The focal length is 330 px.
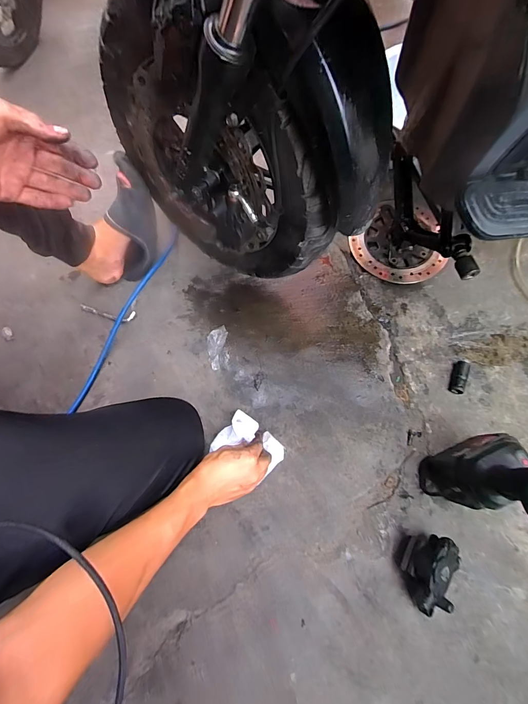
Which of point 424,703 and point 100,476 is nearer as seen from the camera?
point 100,476

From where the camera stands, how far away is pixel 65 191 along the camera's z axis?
373 millimetres

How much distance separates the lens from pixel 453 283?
0.684 meters

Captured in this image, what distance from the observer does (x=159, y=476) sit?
17.92 inches

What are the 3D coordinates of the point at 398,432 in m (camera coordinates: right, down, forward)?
(0.238, 0.143, 0.594)

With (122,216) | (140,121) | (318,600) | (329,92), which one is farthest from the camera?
(122,216)

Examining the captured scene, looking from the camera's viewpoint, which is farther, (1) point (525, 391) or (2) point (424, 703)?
(1) point (525, 391)

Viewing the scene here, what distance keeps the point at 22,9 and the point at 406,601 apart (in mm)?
1587

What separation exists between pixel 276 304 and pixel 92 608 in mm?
530

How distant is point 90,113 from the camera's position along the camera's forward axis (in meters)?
0.896

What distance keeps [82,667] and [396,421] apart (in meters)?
0.524

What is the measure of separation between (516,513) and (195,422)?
1.778 feet

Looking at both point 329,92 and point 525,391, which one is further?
point 525,391

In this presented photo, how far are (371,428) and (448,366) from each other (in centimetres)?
19.6

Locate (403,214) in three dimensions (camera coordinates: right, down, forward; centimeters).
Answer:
(27.9, -27.7, 66.6)

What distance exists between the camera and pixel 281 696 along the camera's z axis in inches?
18.40

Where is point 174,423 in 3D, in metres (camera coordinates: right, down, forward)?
(-0.141, 0.112, 0.518)

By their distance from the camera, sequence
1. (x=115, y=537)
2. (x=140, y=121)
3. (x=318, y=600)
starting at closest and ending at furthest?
(x=115, y=537) < (x=140, y=121) < (x=318, y=600)

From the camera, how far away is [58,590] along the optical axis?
1.001 feet

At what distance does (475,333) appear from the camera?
655 millimetres

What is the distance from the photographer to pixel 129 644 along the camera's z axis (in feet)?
1.618

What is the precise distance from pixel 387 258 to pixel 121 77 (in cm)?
55.3

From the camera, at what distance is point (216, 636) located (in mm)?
488
